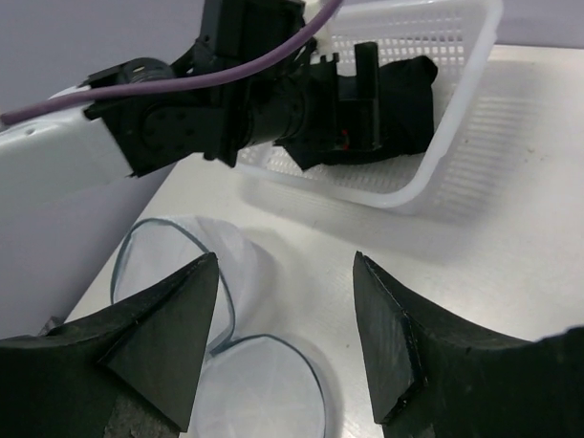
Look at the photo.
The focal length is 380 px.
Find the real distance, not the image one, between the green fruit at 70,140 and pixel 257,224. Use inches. Can't see any green fruit.
Find a perforated basket. Give the pixel, then the depth in inches. 462,113, 13.3 inches
Work out how far pixel 7,263 is from pixel 449,341. Use inches. 30.1
Tell me the distance from the camera to the bag at 165,266. Use inches. 18.4
